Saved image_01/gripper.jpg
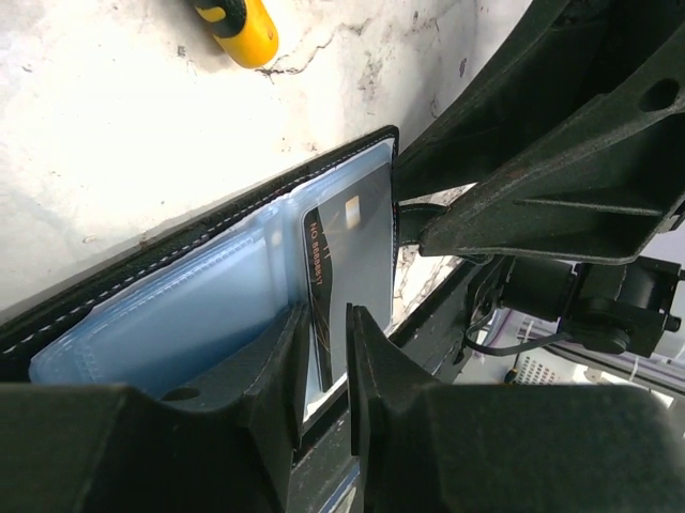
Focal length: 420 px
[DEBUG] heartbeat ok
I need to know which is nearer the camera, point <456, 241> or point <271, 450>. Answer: point <271, 450>
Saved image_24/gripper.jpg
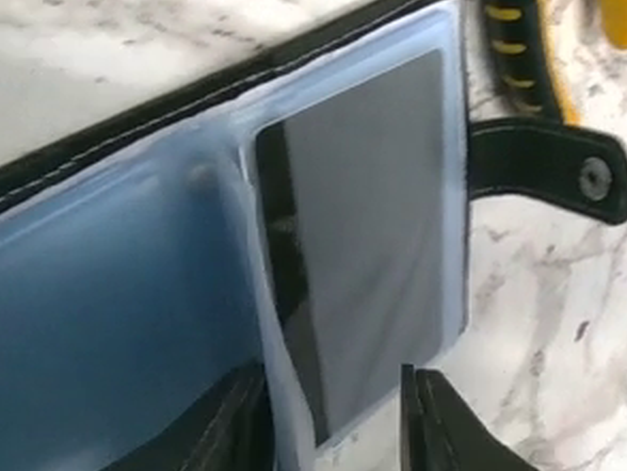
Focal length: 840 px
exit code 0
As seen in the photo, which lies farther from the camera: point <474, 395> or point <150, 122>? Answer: point <474, 395>
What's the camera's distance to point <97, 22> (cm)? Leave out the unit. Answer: 13.1
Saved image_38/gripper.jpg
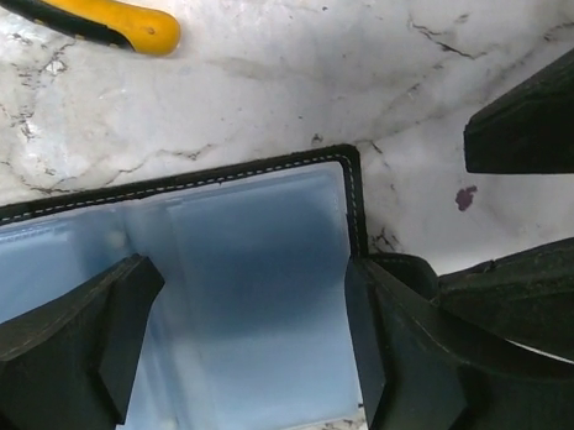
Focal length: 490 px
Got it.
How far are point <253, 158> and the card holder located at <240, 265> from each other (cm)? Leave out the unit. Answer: 3.5
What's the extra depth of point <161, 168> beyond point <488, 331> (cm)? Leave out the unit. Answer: 5.4
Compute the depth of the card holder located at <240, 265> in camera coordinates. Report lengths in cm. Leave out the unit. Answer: 16.0
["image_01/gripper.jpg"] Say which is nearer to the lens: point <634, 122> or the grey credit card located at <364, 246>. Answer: point <634, 122>
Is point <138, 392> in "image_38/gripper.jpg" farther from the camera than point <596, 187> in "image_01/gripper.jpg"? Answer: yep
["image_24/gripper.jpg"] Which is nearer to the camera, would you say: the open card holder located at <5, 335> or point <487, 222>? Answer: open card holder located at <5, 335>
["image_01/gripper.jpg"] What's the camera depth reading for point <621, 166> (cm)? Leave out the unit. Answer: 14.0
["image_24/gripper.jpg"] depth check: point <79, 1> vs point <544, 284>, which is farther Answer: point <544, 284>
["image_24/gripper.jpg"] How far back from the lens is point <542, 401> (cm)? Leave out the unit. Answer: 31.3
